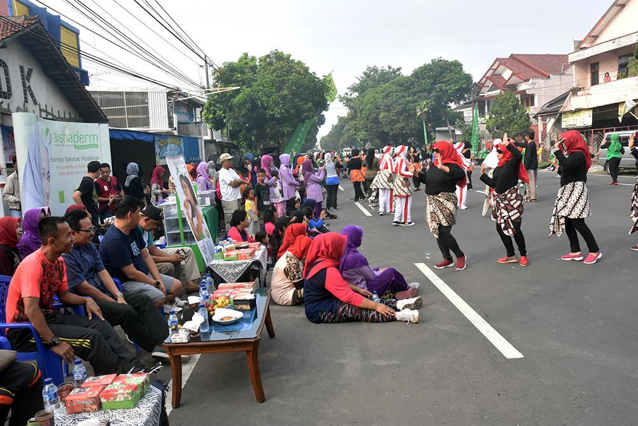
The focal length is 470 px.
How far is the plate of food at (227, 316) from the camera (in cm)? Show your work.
Endpoints: (214, 311), (242, 316)
Real span ≈ 25.7 cm
Span in pixels = √((242 − 214)² + (316 − 311)²) = 28 px
Distance = focal length × real span ÷ span in pixels = 470 × 25.7 ÷ 28 = 431.4 cm
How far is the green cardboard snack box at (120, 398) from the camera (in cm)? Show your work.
Endpoints: (100, 395), (145, 393)
Real span ≈ 28.2 cm
Span in pixels = √((145 − 100)² + (395 − 393)²) = 45 px
Distance = focal length × real span ÷ span in pixels = 470 × 28.2 ÷ 45 = 294.5 cm
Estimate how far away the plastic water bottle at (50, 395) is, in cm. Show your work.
Endpoints: (48, 377), (53, 410)
Real span ≈ 22.4 cm
Span in pixels = √((53 − 48)² + (410 − 377)²) = 33 px
Distance = focal length × real span ÷ span in pixels = 470 × 22.4 ÷ 33 = 319.0 cm
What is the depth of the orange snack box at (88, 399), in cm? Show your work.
Endpoints: (67, 413), (105, 386)
Real span ≈ 29.9 cm
Span in pixels = √((105 − 67)² + (413 − 386)²) = 47 px
Distance = focal length × real span ÷ span in pixels = 470 × 29.9 ÷ 47 = 299.0 cm
